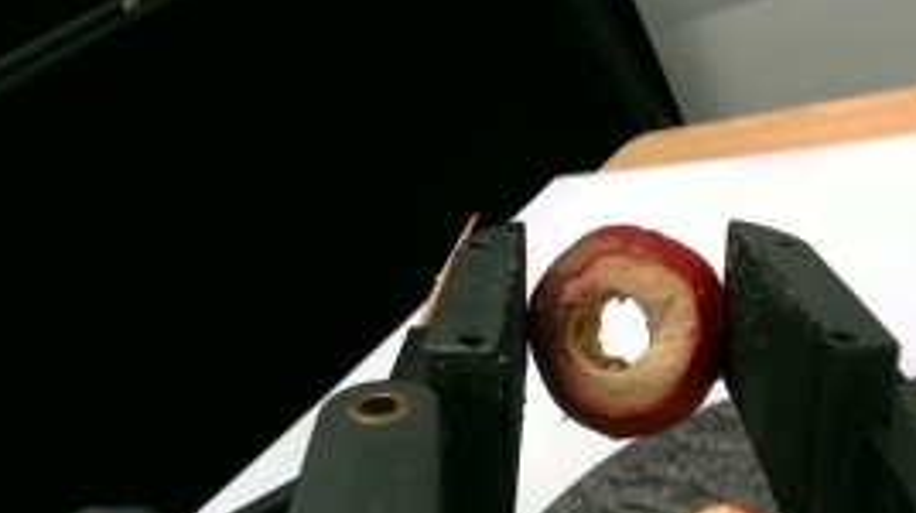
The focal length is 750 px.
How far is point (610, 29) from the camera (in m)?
1.53
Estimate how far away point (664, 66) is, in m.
1.82
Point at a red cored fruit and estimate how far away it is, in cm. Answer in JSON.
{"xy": [630, 398], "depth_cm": 9.1}
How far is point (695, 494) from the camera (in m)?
0.25
